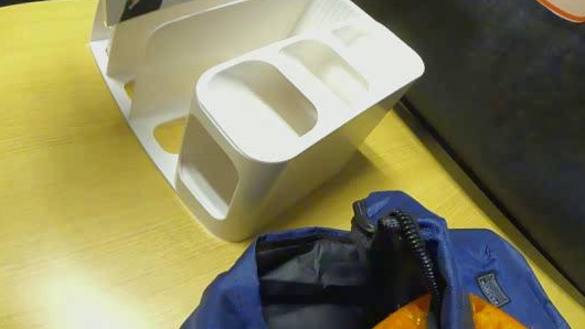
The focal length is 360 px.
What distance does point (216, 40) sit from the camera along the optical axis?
0.38 m

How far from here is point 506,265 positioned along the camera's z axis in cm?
34.4

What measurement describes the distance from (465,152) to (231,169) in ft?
1.37

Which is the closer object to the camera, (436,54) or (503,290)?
(503,290)

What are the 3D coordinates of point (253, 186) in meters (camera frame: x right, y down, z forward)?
(-0.030, 0.018, 0.266)

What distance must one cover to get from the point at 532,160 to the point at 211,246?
44.9 centimetres

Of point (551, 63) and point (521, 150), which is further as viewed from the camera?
point (521, 150)

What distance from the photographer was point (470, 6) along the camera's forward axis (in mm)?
418

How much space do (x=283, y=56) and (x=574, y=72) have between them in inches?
14.18

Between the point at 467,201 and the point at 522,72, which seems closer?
the point at 522,72

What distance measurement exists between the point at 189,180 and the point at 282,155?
0.13 m

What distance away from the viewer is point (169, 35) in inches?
12.57

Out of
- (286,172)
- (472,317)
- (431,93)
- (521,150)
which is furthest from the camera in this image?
(431,93)

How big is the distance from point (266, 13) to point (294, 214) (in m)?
0.27

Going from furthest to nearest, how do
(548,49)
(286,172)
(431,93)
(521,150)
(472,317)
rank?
1. (431,93)
2. (521,150)
3. (548,49)
4. (286,172)
5. (472,317)

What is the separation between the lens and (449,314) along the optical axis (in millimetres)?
106

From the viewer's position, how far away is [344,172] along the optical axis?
1.589 feet

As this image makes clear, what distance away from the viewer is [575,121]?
1.140 ft

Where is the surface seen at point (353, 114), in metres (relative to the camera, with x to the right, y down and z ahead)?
(0.051, -0.048, 0.293)

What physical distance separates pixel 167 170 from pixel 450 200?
0.42m

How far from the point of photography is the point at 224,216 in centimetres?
31.0

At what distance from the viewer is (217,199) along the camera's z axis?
0.32 meters

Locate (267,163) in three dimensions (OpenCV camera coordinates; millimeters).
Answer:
(-17, 0, 245)
